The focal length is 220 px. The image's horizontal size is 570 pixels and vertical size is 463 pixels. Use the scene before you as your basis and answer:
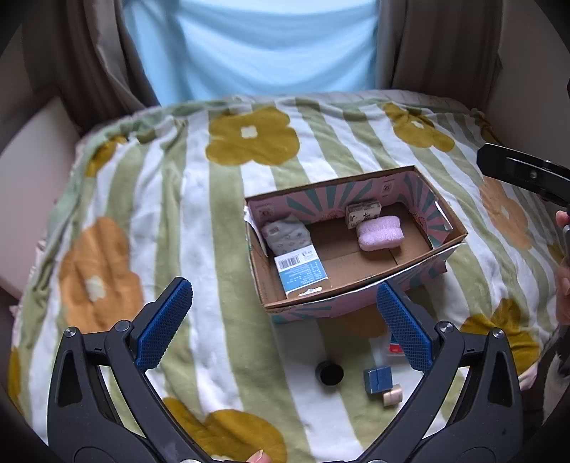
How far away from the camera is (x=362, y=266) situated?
0.353 meters

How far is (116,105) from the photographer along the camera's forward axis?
1.898 feet

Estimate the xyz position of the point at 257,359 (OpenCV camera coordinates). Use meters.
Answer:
(-0.041, 0.202, 0.282)

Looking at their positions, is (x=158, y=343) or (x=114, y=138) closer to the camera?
(x=158, y=343)

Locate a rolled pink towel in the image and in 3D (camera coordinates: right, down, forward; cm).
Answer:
[379, 233], at (15.9, 1.5, 34.6)

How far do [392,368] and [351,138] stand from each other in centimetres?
56.5

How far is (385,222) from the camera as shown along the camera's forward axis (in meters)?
0.354

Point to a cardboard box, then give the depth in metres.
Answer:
[314, 199], 0.358 metres

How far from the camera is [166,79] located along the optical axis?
69.0 centimetres

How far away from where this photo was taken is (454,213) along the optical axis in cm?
27.7

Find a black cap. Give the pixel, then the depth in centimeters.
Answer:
(330,372), 25.8 centimeters

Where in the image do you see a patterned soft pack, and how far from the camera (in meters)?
[287,235], 0.351 meters

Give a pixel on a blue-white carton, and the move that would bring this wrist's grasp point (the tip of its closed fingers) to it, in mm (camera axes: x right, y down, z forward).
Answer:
[301, 272], offset (24, 36, 187)

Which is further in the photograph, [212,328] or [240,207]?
[240,207]

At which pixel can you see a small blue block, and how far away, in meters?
(378, 379), 0.237 meters

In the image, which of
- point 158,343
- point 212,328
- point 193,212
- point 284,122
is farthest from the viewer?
point 284,122

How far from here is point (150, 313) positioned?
2.96 inches

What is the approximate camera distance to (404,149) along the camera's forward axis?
55.9cm

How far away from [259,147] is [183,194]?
22.4cm

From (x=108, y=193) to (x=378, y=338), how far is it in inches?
24.31

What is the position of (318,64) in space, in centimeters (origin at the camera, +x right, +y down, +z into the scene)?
(13.8, -66.6, 73.0)

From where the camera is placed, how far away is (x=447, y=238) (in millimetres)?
297

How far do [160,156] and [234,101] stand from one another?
1.076 ft
